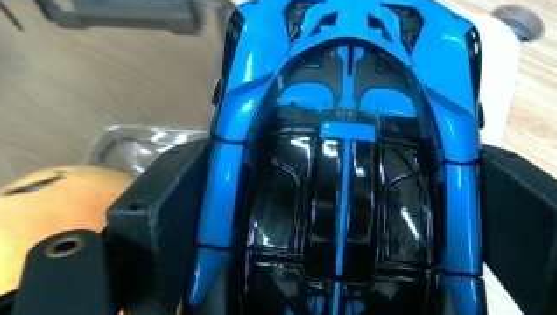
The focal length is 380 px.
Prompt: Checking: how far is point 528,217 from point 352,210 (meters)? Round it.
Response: 0.03

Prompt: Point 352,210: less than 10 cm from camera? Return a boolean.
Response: true

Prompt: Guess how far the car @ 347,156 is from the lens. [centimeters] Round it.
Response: 8

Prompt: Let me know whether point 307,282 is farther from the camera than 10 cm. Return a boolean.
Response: false

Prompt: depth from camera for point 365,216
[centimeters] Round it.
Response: 8

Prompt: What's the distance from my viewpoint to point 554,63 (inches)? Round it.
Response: 13

